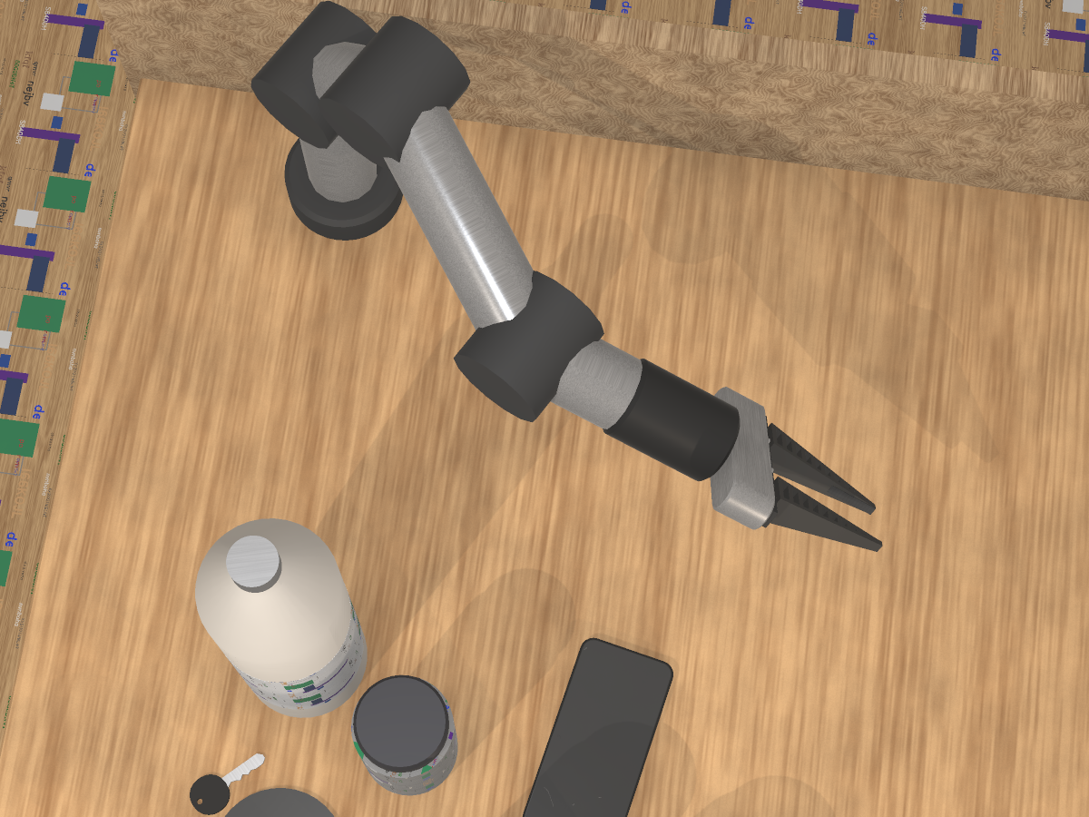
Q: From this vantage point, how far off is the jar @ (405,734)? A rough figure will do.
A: 1.3 m
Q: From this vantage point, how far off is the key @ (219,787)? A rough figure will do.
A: 1.5 m
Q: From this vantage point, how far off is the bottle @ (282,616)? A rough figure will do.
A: 1.2 m
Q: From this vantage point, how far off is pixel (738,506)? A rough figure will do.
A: 1.3 m
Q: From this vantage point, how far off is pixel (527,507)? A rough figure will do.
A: 1.5 m
